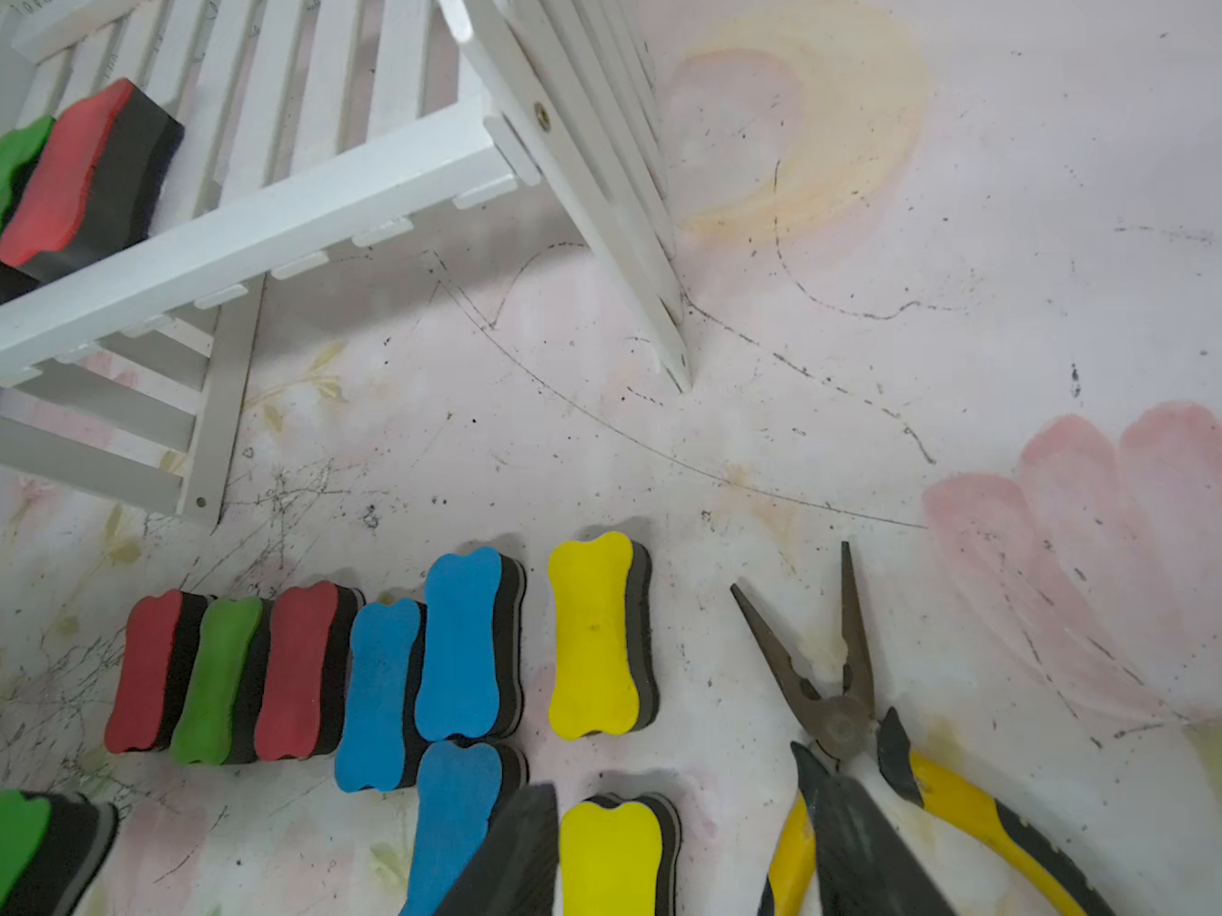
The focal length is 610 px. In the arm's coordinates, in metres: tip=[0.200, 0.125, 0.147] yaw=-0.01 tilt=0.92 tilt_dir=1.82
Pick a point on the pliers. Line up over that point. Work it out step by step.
Pliers: pixel (838, 721)
Spot straight below the gripper: (808, 783)
Error right in the image ≈ 0.013 m
Error up in the image ≈ 0.018 m
Image right, in the arm's axes = (cos(yaw), sin(yaw)) = (cos(-0.01), sin(-0.01)) = (1.000, -0.010)
Image up, in the arm's axes = (-sin(yaw), cos(yaw)) = (0.010, 1.000)
Move = error right · image right + error up · image up = 0.013 · (1.000, -0.010) + 0.018 · (0.010, 1.000) = (0.013, 0.018) m
Target = tip + move = (0.200, 0.125) + (0.013, 0.018) = (0.213, 0.143) m
Distance to move = √(0.013² + 0.018²) = 0.022 m
Already lined up (within 0.02 m)? 0.022 ≥ 0.02, so no
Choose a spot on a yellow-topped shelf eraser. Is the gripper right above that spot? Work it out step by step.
Yellow-topped shelf eraser: pixel (608, 691)
Spot straight below the gripper: (808, 783)
Error right in the image ≈ -0.067 m
Error up in the image ≈ 0.027 m
Image right, in the arm's axes = (cos(yaw), sin(yaw)) = (cos(-0.01), sin(-0.01)) = (1.000, -0.010)
Image up, in the arm's axes = (-sin(yaw), cos(yaw)) = (0.010, 1.000)
Move = error right · image right + error up · image up = -0.067 · (1.000, -0.010) + 0.027 · (0.010, 1.000) = (-0.067, 0.028) m
Target = tip + move = (0.200, 0.125) + (-0.067, 0.028) = (0.133, 0.153) m
Distance to move = √((-0.067)² + 0.028²) = 0.073 m
Lined up (within 0.02 m)? 0.073 ≥ 0.02, so no
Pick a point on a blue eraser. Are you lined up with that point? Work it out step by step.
Blue eraser: pixel (383, 744)
Spot straight below the gripper: (808, 783)
Error right in the image ≈ -0.167 m
Error up in the image ≈ 0.010 m
Image right, in the arm's axes = (cos(yaw), sin(yaw)) = (cos(-0.01), sin(-0.01)) = (1.000, -0.010)
Image up, in the arm's axes = (-sin(yaw), cos(yaw)) = (0.010, 1.000)
Move = error right · image right + error up · image up = -0.167 · (1.000, -0.010) + 0.010 · (0.010, 1.000) = (-0.167, 0.012) m
Target = tip + move = (0.200, 0.125) + (-0.167, 0.012) = (0.033, 0.137) m
Distance to move = √((-0.167)² + 0.012²) = 0.167 m
Lined up (within 0.02 m)? 0.167 ≥ 0.02, so no
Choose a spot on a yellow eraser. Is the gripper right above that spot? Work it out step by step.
Yellow eraser: pixel (620, 835)
Spot straight below the gripper: (808, 783)
Error right in the image ≈ -0.062 m
Error up in the image ≈ -0.016 m
Image right, in the arm's axes = (cos(yaw), sin(yaw)) = (cos(-0.01), sin(-0.01)) = (1.000, -0.010)
Image up, in the arm's axes = (-sin(yaw), cos(yaw)) = (0.010, 1.000)
Move = error right · image right + error up · image up = -0.062 · (1.000, -0.010) + (-0.016) · (0.010, 1.000) = (-0.062, -0.015) m
Target = tip + move = (0.200, 0.125) + (-0.062, -0.015) = (0.138, 0.110) m
Distance to move = √((-0.062)² + (-0.015)²) = 0.064 m
Lined up (within 0.02 m)? 0.064 ≥ 0.02, so no
